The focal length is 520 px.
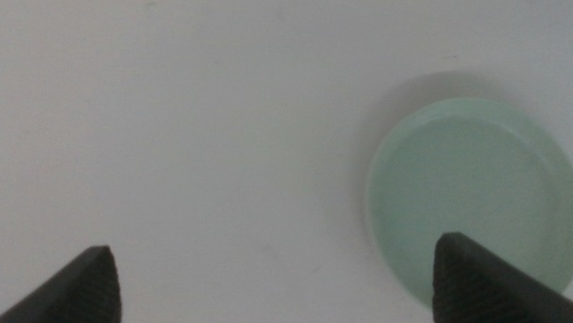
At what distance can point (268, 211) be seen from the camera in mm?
421

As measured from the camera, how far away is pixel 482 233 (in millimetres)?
454

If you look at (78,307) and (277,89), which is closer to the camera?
(78,307)

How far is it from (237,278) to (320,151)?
12.5cm

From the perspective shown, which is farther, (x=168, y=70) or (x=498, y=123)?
(x=498, y=123)

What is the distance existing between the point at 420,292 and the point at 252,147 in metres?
0.179

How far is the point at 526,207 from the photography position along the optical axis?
470mm

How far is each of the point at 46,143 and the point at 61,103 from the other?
35 millimetres

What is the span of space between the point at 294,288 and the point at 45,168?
21.7 cm

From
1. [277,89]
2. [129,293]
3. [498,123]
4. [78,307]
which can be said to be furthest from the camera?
[498,123]

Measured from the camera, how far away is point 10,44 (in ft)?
1.370

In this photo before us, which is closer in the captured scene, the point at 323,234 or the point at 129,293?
the point at 129,293

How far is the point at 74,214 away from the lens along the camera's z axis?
1.305 feet

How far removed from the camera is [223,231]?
1.349 feet

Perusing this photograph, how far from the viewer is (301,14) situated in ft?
1.517

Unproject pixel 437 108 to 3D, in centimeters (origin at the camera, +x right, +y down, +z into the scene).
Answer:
(13.2, -4.7, 46.1)

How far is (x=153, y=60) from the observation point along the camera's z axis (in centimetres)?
43.3

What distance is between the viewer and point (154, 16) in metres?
0.441

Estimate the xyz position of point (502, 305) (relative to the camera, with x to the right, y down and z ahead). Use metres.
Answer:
(0.037, 0.025, 0.092)

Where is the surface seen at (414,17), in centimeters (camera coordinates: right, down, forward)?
(11.7, -13.2, 47.9)

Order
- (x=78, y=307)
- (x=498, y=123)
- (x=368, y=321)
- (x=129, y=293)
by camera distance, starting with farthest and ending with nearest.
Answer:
(x=498, y=123) → (x=368, y=321) → (x=129, y=293) → (x=78, y=307)

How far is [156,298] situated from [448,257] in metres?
0.320

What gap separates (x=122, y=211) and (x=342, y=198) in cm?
17.7
